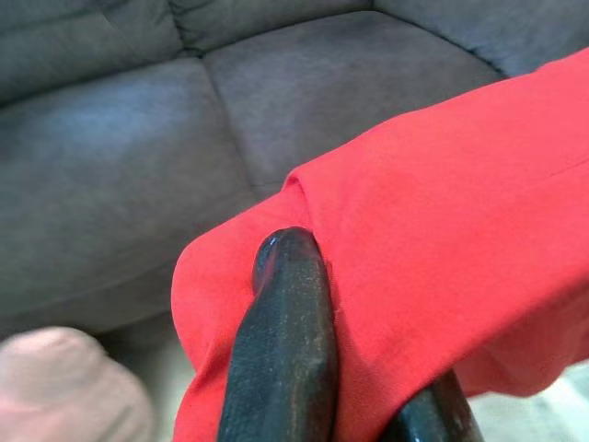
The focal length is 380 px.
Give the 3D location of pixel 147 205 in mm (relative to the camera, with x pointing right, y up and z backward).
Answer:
(-217, 17, -540)

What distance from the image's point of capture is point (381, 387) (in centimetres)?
5.5

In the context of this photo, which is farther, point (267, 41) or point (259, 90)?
point (267, 41)

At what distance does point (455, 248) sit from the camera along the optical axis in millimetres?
65

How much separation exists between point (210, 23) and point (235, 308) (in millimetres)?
917

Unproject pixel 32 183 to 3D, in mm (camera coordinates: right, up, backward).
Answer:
(-399, 51, -558)

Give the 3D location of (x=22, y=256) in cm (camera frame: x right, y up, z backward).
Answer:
(-37.8, -5.4, -51.0)

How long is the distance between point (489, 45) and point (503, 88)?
0.66 meters

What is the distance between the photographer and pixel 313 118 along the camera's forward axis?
0.60m

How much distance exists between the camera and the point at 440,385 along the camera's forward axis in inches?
2.13

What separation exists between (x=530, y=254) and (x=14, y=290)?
0.62 metres

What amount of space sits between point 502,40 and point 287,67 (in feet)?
1.23

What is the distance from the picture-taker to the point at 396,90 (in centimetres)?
61.8

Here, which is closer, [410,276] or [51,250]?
[410,276]

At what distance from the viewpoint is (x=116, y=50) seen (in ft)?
2.67

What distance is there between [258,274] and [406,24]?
87.8 cm

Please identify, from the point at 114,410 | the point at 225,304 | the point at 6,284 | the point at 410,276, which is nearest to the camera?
the point at 410,276

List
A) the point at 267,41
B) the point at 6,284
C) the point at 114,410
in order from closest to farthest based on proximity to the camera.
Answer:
the point at 6,284, the point at 114,410, the point at 267,41

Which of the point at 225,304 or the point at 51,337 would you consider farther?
the point at 51,337

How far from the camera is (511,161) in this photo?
81mm

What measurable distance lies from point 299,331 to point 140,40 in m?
0.94

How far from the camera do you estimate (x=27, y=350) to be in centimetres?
51.1

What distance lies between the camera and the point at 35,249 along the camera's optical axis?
51.3 cm
